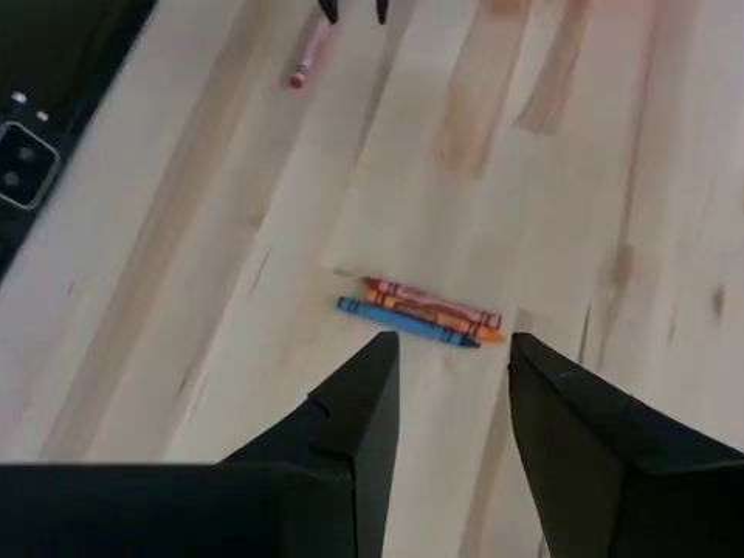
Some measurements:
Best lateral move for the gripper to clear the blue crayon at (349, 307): right.
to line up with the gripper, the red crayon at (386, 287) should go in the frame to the right.
